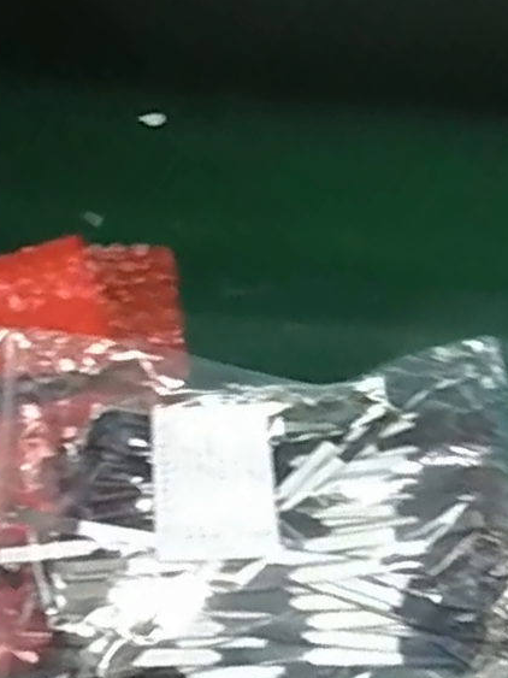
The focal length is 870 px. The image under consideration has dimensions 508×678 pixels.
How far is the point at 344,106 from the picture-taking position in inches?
23.22

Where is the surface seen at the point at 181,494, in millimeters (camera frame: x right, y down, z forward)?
(-30, 65, 360)

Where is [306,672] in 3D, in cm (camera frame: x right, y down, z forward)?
(2.1, 13.2, 33.6)

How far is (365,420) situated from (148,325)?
0.115 m

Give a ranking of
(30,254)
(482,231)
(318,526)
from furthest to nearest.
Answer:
1. (482,231)
2. (30,254)
3. (318,526)

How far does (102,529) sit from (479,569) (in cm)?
15.1

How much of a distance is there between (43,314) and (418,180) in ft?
0.962

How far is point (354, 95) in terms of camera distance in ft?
1.944

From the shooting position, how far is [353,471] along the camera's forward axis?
379 mm

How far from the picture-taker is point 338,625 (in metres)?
0.343

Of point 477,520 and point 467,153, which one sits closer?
point 477,520

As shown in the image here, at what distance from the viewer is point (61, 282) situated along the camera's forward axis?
40.0cm

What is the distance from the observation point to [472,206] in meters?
0.579

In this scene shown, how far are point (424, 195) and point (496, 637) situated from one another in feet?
1.083

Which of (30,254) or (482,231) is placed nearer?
(30,254)

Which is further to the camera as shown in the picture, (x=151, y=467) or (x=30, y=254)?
(x=30, y=254)

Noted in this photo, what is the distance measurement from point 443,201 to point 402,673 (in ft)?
1.114

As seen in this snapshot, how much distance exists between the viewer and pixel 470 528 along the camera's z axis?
0.348 m

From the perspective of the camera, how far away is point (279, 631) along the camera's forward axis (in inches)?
13.44

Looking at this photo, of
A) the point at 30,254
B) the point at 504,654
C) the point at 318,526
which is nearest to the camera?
the point at 504,654

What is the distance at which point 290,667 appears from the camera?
0.336m

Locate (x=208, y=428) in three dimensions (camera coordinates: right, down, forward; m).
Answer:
(-0.020, 0.039, 0.381)

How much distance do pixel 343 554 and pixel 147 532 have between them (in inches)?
3.20
